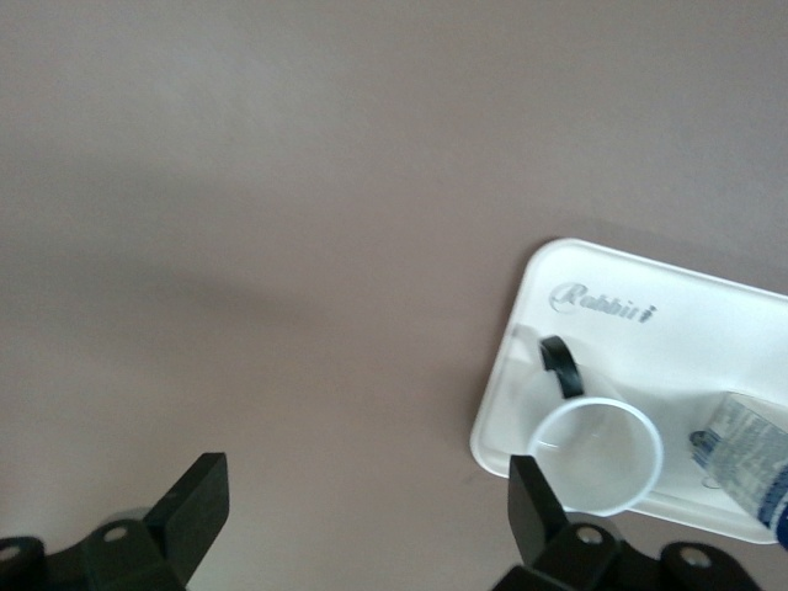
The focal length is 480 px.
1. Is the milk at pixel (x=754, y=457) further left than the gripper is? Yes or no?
No.
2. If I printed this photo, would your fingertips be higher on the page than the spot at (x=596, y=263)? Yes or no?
No.
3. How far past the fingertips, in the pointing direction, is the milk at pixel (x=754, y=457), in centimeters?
About 19.4 cm.
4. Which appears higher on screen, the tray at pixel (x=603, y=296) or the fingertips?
The tray at pixel (x=603, y=296).
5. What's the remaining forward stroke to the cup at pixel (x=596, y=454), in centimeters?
About 23.2 cm.
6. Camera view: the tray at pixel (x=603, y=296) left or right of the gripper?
Right.
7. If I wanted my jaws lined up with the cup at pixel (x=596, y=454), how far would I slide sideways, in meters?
Right by 0.179 m.
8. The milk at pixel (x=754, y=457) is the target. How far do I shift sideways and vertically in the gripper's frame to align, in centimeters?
Right by 28.4 cm, then down by 7.5 cm.
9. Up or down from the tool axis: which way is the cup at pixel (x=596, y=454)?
Down.
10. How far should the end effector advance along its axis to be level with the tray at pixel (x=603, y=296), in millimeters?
About 239 mm.
